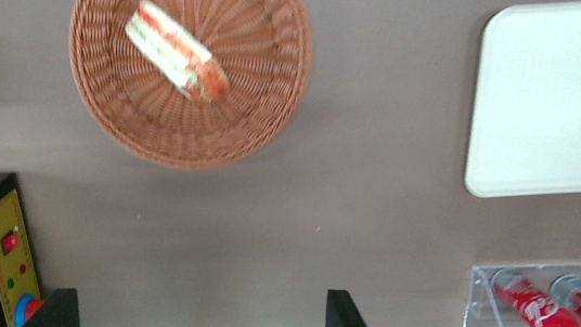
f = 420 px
Swinging the camera right or left would put the sandwich closer to the centre of view. Which is it?
=> left
Is the sandwich closer to the image's left edge than to its right edge?
=> yes
